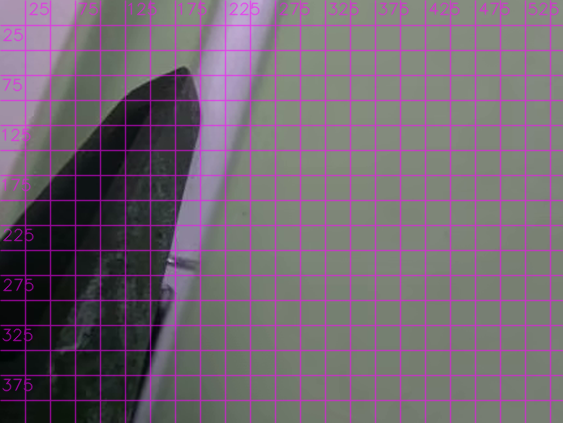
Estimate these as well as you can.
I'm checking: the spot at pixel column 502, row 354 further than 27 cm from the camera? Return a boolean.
False
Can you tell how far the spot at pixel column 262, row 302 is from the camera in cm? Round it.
It's roughly 14 cm from the lens.
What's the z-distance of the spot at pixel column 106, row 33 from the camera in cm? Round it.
Maybe 14 cm.
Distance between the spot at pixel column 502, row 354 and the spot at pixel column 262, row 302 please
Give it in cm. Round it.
roughly 4 cm
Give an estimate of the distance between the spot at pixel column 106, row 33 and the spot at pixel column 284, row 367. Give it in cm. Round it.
About 6 cm.
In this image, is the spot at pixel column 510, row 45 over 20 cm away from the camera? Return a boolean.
False
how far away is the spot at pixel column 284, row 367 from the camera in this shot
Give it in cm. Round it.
The camera is 14 cm from the spot at pixel column 284, row 367.
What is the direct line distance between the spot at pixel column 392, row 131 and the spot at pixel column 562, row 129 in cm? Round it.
Around 3 cm, point to point.
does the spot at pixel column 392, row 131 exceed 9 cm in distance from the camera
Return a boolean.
True
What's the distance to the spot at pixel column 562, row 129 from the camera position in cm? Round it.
I'd estimate 13 cm.
